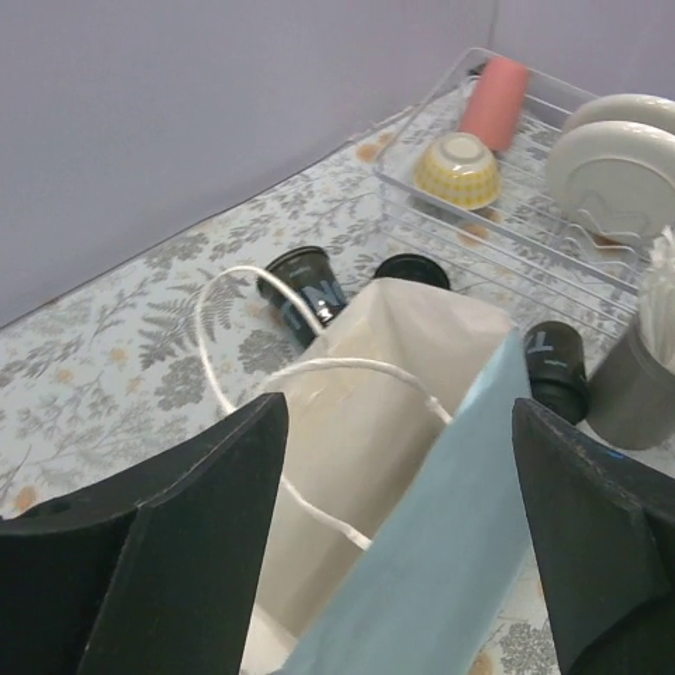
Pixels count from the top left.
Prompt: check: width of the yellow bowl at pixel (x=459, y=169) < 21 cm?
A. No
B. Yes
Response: B

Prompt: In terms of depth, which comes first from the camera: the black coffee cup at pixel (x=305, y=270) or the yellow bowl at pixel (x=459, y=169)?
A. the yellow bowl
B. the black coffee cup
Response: B

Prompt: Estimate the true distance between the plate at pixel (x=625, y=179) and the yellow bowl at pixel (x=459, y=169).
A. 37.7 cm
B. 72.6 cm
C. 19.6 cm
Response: C

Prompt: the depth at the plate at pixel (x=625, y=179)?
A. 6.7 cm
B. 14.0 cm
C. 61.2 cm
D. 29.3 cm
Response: C

